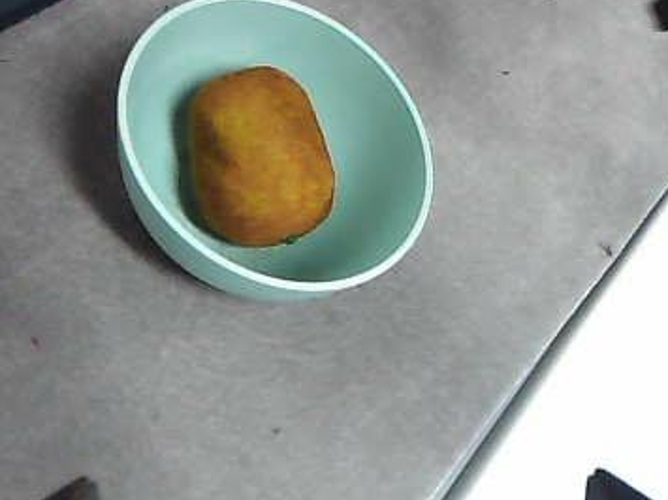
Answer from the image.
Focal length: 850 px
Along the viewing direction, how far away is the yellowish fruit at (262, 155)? 316 mm
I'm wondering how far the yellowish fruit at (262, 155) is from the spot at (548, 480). 184 mm
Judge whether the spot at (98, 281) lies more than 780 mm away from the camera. no
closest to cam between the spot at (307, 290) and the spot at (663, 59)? the spot at (307, 290)
